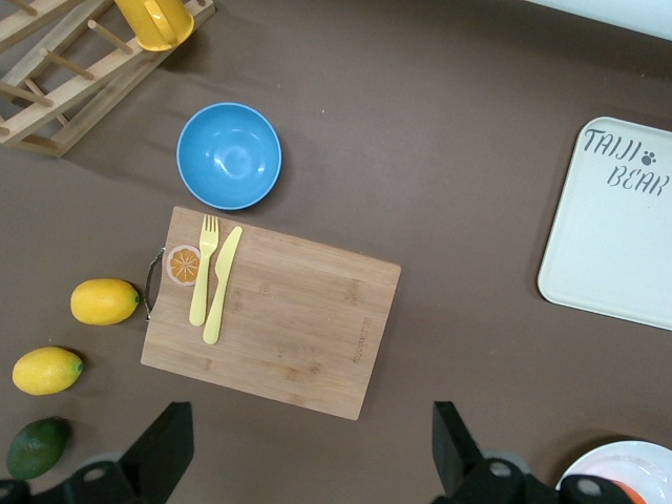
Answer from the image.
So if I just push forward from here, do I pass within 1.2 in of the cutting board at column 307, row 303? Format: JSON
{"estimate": false}

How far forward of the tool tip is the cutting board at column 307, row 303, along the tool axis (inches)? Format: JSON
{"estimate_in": 16.2}

